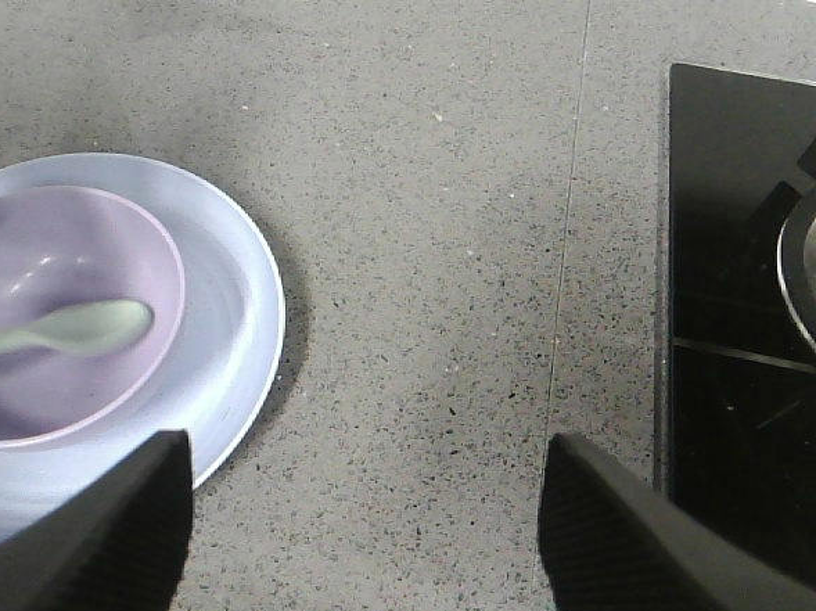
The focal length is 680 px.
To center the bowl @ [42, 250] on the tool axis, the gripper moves 17 centimetres to the left and 3 centimetres down.
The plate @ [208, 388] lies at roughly 34 centimetres from the camera.
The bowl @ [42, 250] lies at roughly 36 centimetres from the camera.
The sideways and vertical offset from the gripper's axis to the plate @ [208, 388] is 8 centimetres to the left and 9 centimetres down.
